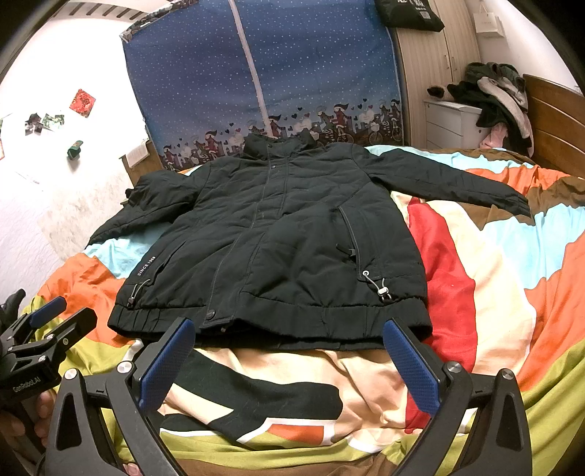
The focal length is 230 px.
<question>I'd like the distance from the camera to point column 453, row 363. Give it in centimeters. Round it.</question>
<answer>about 6 centimeters</answer>
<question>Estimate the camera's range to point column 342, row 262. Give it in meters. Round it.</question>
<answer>about 0.30 meters</answer>
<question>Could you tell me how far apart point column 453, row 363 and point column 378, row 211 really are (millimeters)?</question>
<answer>about 360 millimeters</answer>
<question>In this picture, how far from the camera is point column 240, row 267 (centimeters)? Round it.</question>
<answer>about 31 centimeters</answer>
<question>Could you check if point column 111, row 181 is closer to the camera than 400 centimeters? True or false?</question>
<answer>true</answer>
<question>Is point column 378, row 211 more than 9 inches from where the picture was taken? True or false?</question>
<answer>true</answer>
